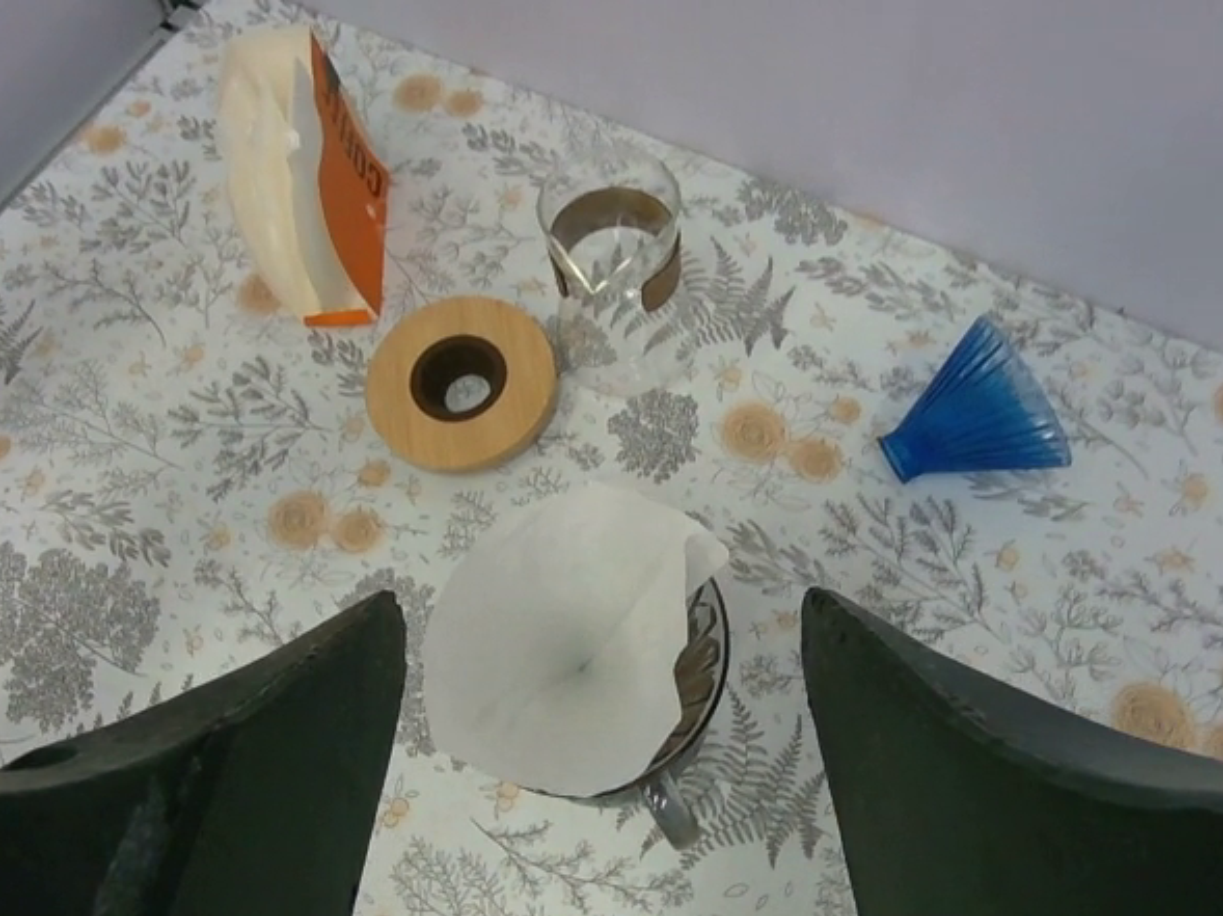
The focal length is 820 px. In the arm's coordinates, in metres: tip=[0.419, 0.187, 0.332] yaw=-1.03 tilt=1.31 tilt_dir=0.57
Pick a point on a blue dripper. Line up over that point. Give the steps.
Blue dripper: at (985, 416)
Going straight down, the gripper lands at: (642, 735)
Error right in the picture ≈ 0.179 m
Error up in the picture ≈ 0.180 m
Picture right, in the arm's axes = (cos(yaw), sin(yaw)) = (cos(-1.03), sin(-1.03)) = (0.515, -0.857)
Picture up, in the arm's axes = (-sin(yaw), cos(yaw)) = (0.857, 0.515)
Move = error right * picture right + error up * picture up = 0.179 * (0.515, -0.857) + 0.180 * (0.857, 0.515) = (0.246, -0.061) m
Target = tip + move = (0.419, 0.187) + (0.246, -0.061) = (0.665, 0.126) m
Length of the move = sqrt(0.246^2 + (-0.061)^2) = 0.253 m
Already lined up (within 0.02 m)? 0.253 >= 0.02, so no
